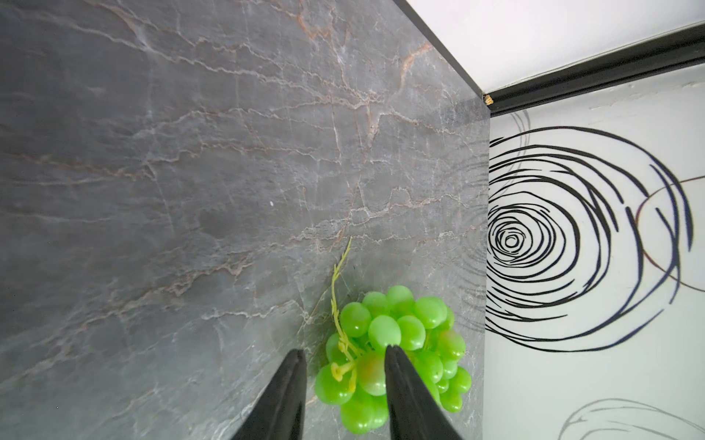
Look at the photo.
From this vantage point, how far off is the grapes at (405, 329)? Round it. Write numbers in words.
Fourteen centimetres.
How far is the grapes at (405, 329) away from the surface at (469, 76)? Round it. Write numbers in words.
Thirty-three centimetres.
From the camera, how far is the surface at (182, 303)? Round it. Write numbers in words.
Ten centimetres.
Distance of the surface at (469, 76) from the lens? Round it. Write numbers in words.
Thirty-three centimetres.
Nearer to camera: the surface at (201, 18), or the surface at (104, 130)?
The surface at (104, 130).
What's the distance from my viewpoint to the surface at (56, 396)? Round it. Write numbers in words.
Eight centimetres.
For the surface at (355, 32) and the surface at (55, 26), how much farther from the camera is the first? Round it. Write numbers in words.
Nine centimetres.
